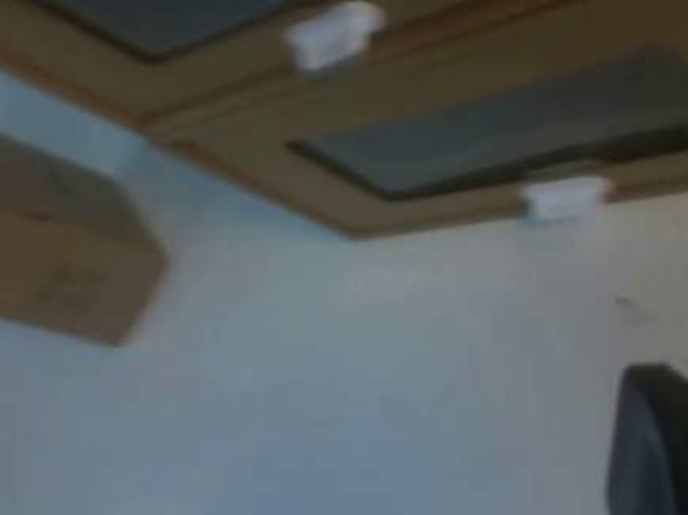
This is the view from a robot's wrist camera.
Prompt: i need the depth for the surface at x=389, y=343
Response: 48.7 cm

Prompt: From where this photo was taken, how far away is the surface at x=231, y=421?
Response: 54.9 cm

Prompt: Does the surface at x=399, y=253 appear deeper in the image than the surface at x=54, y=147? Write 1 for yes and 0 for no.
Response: 0

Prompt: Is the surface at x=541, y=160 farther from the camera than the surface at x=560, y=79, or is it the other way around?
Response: the surface at x=541, y=160

